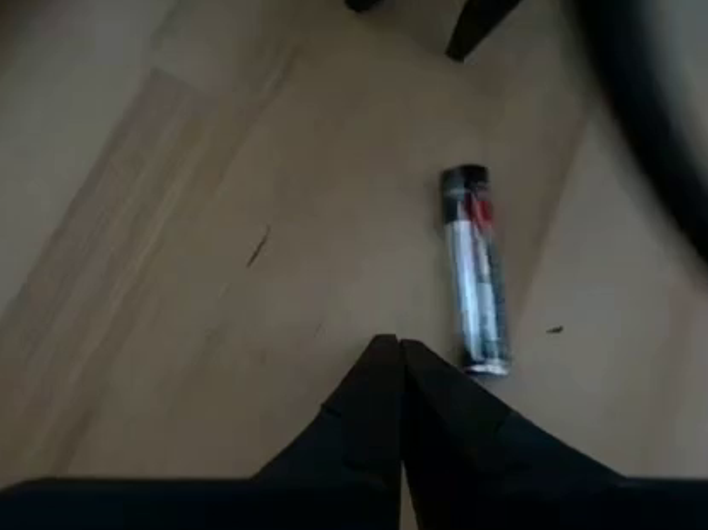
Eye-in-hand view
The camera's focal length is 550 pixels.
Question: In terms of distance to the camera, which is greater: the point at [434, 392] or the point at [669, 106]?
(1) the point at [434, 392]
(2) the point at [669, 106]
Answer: 2

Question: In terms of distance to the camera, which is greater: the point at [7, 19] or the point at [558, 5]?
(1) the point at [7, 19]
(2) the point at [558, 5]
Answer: 2

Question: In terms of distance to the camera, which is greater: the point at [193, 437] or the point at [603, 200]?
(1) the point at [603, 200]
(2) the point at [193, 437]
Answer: 1

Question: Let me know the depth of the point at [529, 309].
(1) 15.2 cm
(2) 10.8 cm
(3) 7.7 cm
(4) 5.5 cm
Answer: 2

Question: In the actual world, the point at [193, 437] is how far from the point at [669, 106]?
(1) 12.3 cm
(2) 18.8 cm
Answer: 1

